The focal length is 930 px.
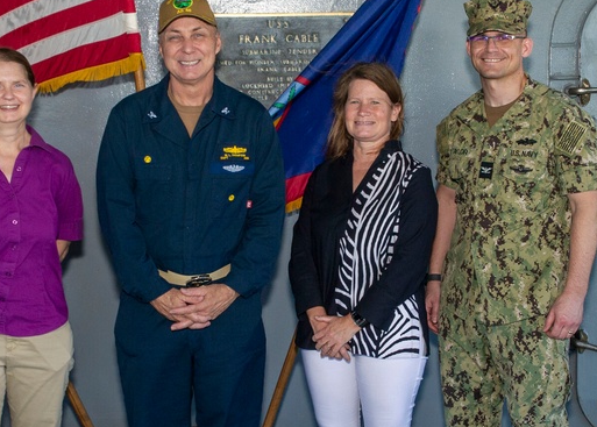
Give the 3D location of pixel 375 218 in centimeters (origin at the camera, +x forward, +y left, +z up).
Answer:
(281, -23, -1)

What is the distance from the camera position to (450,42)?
149 inches

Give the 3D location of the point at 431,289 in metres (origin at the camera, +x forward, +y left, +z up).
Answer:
(3.20, -0.45, -0.26)

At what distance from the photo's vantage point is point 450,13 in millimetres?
3755

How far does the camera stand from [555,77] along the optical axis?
12.6ft

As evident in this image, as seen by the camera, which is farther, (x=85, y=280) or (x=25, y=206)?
(x=85, y=280)

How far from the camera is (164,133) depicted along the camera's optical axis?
2.80m

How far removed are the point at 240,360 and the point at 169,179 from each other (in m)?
0.59

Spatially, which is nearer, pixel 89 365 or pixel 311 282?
pixel 311 282

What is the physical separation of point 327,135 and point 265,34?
58cm

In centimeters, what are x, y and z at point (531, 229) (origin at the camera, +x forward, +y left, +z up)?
(291, -71, -5)

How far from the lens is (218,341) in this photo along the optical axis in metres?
2.79

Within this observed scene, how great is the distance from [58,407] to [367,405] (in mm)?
941

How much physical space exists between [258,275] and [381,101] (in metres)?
0.64

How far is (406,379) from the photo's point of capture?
2785 mm

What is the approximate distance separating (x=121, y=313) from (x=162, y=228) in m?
0.31

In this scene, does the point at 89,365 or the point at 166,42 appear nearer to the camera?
the point at 166,42

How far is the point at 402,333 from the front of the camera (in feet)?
9.10

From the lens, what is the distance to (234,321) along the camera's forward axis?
9.22ft

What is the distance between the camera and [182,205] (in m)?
2.78

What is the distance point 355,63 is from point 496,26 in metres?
0.53
